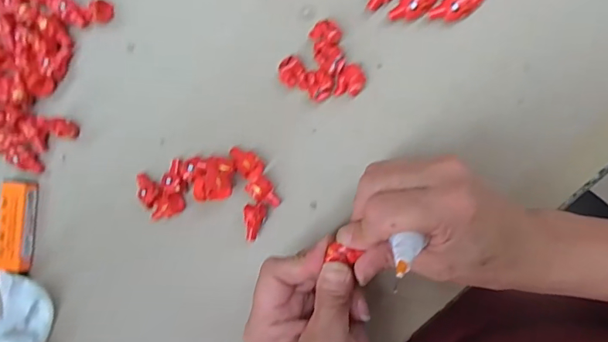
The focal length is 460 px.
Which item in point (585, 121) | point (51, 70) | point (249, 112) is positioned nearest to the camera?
point (585, 121)

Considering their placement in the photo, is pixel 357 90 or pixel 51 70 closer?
pixel 357 90

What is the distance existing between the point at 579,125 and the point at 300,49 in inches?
7.73

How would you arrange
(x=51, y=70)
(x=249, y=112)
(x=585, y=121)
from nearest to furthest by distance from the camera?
(x=585, y=121)
(x=249, y=112)
(x=51, y=70)

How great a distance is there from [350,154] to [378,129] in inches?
1.05

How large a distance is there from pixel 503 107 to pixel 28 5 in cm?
35.4

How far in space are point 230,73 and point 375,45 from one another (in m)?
0.105

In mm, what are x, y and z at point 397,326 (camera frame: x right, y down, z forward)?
(67, 109, 314)

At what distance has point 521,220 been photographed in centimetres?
24.9

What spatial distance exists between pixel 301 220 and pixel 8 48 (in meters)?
0.259

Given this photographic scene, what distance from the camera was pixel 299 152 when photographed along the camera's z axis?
33.0 cm

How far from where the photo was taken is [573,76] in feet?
0.913

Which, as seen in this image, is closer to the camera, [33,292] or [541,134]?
[541,134]

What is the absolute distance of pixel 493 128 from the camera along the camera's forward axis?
287 mm

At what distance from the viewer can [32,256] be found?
385 mm

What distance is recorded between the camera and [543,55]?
0.282 metres

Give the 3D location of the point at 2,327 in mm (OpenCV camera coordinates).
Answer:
(-210, 112, 358)

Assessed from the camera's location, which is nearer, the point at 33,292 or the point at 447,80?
the point at 447,80

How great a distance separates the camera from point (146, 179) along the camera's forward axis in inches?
14.13

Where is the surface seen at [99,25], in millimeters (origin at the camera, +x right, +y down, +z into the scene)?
(-148, -107, 368)

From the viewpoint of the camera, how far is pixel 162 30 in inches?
13.74

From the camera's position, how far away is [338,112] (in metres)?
0.320
